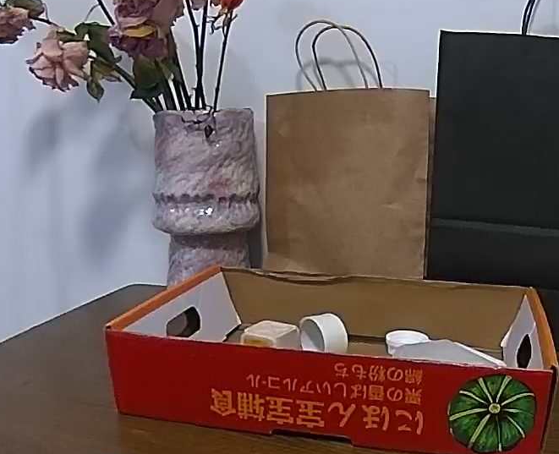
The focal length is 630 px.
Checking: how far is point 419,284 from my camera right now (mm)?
630 mm
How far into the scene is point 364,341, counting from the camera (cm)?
64.9 cm
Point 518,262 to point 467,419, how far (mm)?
280 mm
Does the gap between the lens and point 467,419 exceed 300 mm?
yes
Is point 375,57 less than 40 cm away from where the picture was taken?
no
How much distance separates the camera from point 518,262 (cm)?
63.3 cm
